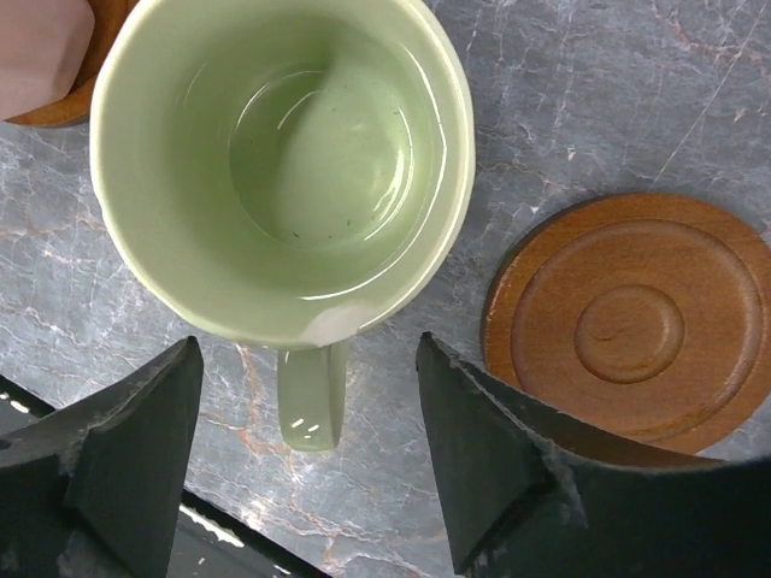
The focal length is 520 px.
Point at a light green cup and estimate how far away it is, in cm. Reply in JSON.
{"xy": [284, 119], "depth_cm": 19.0}
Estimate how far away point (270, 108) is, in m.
0.19
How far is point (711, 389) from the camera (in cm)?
19.9
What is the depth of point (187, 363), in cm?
12.8
